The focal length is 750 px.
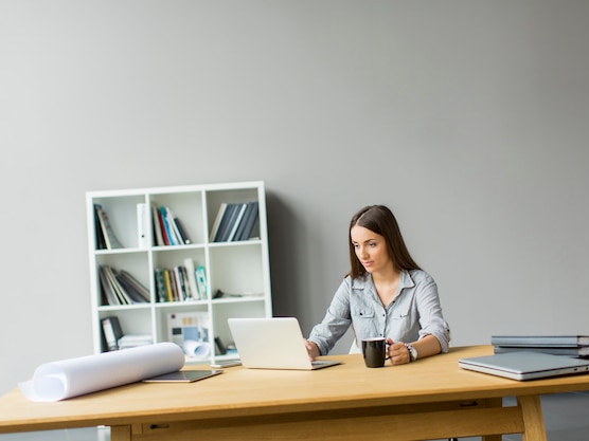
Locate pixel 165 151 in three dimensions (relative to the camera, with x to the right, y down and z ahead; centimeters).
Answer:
(-87, -47, 506)

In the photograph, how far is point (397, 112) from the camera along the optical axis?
17.0 ft

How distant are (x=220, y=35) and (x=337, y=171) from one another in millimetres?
1230

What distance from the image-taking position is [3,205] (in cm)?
499

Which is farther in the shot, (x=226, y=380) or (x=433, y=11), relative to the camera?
(x=433, y=11)

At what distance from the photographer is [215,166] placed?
5.06m

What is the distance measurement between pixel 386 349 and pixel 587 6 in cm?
397

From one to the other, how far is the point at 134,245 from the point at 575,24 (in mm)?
3472

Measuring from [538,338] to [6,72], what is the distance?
4.04 metres

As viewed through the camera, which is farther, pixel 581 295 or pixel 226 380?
pixel 581 295

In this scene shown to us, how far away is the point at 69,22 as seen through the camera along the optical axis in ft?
16.7

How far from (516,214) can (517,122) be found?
0.65 meters

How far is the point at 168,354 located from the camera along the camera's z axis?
2435 millimetres

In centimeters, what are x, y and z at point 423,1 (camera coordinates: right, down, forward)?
(90, -154, 526)

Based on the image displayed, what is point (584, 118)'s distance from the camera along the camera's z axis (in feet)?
17.5

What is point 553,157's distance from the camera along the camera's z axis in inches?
208

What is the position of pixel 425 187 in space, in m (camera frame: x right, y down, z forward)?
(0.90, -0.23, 5.19)

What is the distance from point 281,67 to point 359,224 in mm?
2383

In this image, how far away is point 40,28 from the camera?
5070mm

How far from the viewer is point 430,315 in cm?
284

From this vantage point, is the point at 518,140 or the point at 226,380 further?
the point at 518,140
